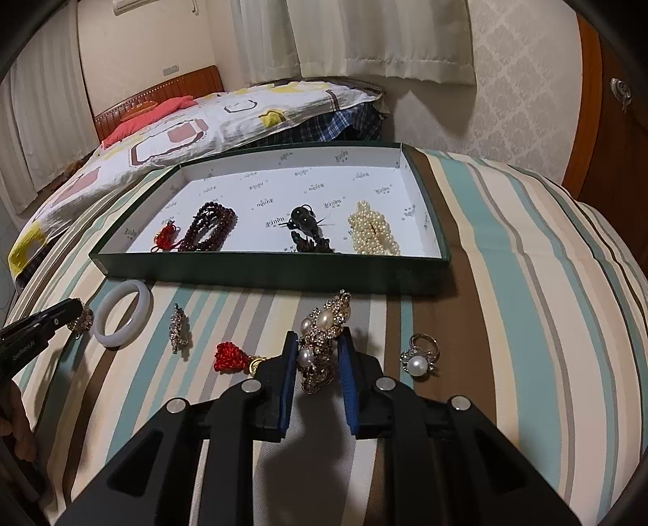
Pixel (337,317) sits 114 mm from the camera.
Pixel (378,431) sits 61 mm from the camera.
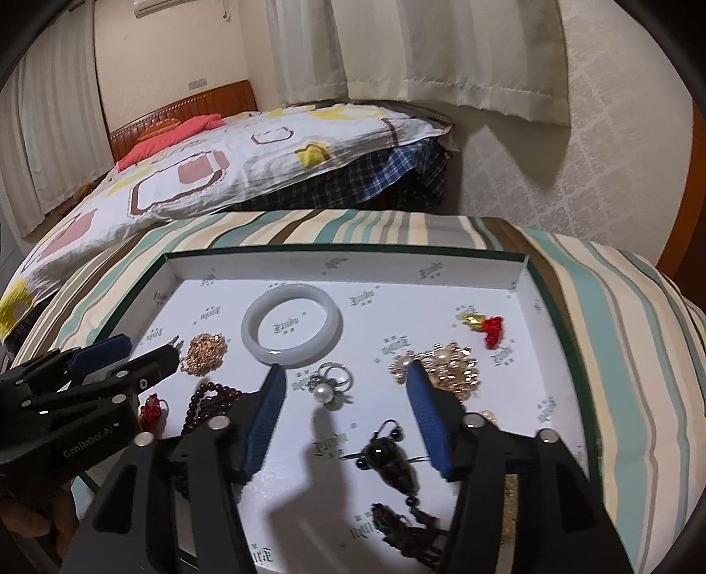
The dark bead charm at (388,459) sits 108 mm from the camera.
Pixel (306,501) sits 106 mm from the camera.
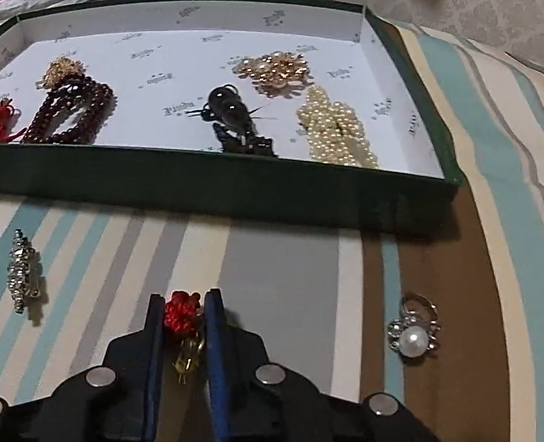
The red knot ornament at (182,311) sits 106 mm from the camera.
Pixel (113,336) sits 118 mm from the camera.
